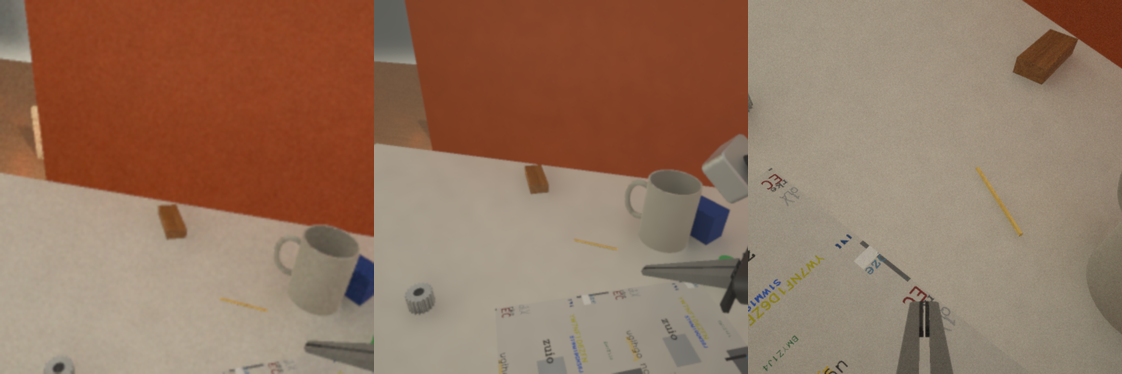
Q: I want to know how far the spot at (788, 239) is from the camera.
A: Its depth is about 24.7 centimetres.
Q: Figure out whether the spot at (820, 236) or the spot at (980, 122) is nearer the camera.
A: The spot at (820, 236) is closer to the camera.
Q: In this picture, how far from the camera is the block seen at (1045, 56)?
A: It's 39.6 centimetres away.
